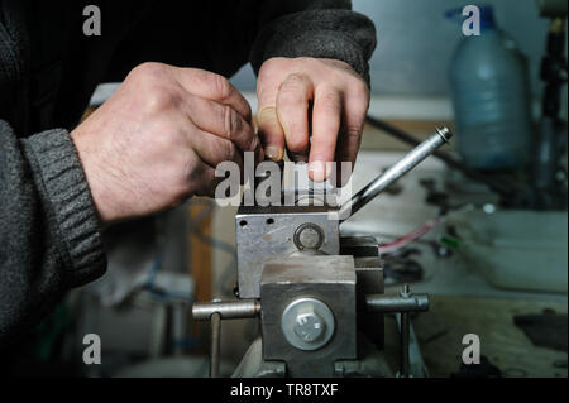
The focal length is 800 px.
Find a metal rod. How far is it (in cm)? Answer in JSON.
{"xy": [446, 159], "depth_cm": 106.4}
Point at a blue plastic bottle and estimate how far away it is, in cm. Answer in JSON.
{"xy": [491, 99], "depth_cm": 137.9}
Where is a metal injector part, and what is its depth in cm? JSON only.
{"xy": [395, 172], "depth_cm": 55.6}
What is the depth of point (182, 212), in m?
1.395
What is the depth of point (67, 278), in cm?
51.6
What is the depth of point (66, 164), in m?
0.502
